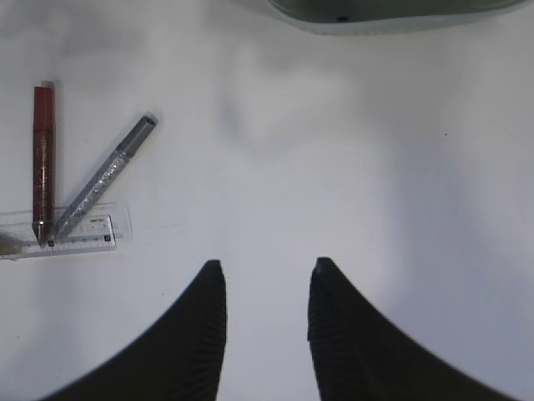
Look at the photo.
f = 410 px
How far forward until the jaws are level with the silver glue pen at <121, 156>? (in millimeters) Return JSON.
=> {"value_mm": 199}
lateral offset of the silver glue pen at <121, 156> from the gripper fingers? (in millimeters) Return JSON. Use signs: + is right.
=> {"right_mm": -106}
